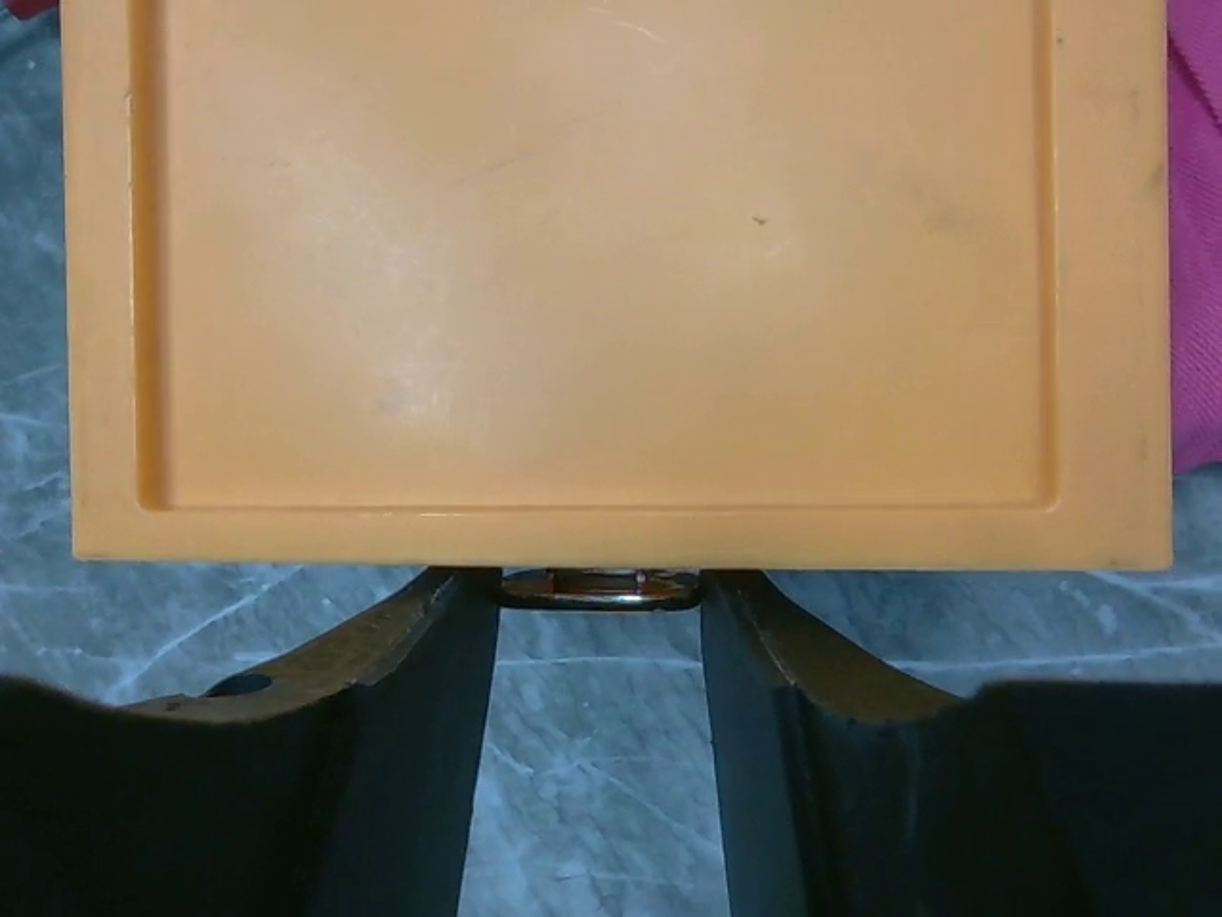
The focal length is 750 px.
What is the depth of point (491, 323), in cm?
11.1
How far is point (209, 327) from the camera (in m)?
0.117
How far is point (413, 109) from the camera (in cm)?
11.2
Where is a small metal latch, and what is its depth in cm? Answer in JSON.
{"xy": [548, 591], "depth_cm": 13.0}
